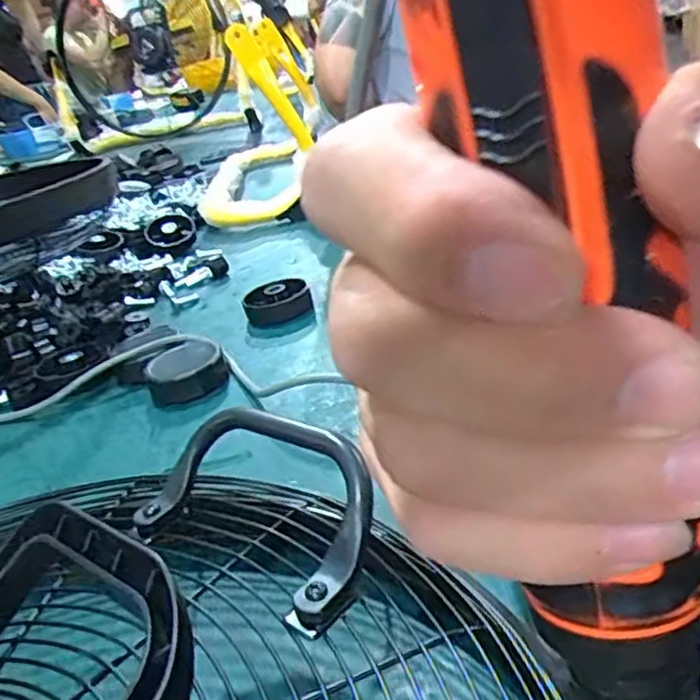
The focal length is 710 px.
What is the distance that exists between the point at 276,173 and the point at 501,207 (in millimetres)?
1183

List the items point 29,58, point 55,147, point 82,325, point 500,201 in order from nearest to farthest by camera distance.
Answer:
point 500,201 < point 82,325 < point 55,147 < point 29,58

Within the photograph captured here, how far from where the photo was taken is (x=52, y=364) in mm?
630

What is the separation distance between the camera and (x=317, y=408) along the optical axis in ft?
1.658

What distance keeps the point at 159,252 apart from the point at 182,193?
301 mm

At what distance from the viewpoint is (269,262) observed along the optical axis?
0.820 m

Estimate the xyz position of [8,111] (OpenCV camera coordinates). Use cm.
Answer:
(-114.0, -79.7, 236.3)

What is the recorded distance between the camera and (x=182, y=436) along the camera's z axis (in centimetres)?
51.7

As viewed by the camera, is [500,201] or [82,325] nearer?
[500,201]

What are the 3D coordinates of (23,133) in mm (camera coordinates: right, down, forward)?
(-801, -533, 1737)

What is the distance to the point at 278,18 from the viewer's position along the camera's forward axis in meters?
2.063

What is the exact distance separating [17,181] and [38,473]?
1.682 ft

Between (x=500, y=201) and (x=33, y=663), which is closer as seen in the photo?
(x=500, y=201)

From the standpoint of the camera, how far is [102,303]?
72.3 cm

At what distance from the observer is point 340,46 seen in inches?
43.42

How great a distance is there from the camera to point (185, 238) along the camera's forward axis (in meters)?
0.925

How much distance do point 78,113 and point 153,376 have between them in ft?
4.163

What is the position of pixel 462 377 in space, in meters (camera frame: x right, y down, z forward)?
(0.018, 0.004, 0.113)

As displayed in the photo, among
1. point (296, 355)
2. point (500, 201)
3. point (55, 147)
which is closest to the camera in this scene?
point (500, 201)

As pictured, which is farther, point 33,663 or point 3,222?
point 3,222

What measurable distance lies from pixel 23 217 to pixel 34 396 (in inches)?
15.01

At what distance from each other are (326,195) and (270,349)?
497 mm

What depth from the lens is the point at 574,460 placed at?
4.50 inches
